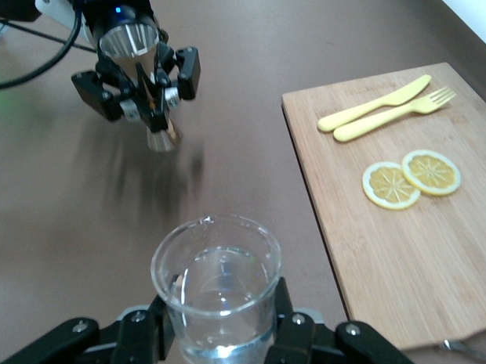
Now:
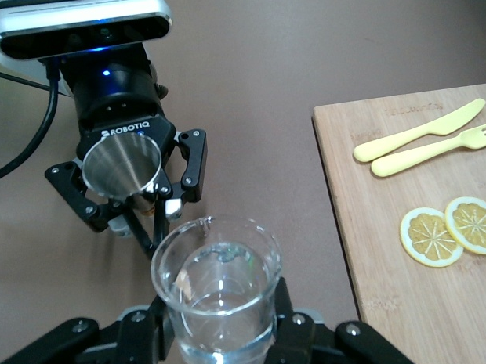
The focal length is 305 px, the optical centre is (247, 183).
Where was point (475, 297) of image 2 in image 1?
[434, 231]
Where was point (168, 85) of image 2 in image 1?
hidden
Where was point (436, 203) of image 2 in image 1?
[394, 158]
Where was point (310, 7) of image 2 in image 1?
[279, 23]
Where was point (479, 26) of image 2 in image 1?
[423, 26]
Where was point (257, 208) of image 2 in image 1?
[233, 180]
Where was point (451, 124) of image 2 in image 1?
[402, 96]
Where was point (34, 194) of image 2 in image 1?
[30, 186]
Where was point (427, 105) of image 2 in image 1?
[381, 84]
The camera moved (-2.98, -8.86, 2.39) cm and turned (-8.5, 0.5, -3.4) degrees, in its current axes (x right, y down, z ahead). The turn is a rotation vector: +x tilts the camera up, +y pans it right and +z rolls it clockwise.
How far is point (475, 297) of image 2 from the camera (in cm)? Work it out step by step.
Same point in image 1: (434, 231)
Lens distortion: small
Corrected for the turn = (434, 231) rotated by (8.5, -0.5, 3.4) degrees = (426, 196)
Parallax in y = 196 - 297 = -101 px
Pixels from centre = 196 - 183 = 13 px
Depth = (focal length * move down - pixels from centre * move ahead) / parallax = (305 * (-8.86) - 13 * 2.39) / (-101) = (-2702.3 - 31.07) / (-101) = -2733.37 / (-101) = 27.1 cm
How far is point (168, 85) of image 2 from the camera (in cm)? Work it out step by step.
Same point in image 1: hidden, so can't triangulate
Estimated depth ~ 44.5 cm
